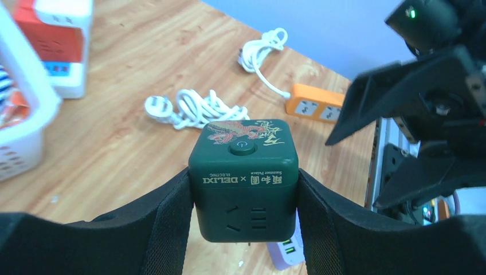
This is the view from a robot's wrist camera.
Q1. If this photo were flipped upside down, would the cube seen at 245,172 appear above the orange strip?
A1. Yes

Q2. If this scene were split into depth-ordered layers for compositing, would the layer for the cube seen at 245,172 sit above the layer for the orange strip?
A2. Yes

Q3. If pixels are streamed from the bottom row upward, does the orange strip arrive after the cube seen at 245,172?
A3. Yes

